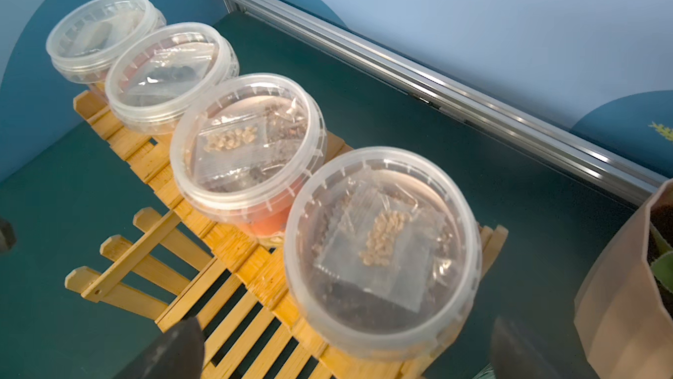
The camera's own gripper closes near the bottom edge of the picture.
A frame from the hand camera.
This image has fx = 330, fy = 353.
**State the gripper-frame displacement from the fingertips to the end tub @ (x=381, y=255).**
right: 1.3 cm, up: 0.4 cm, forward: 2.9 cm

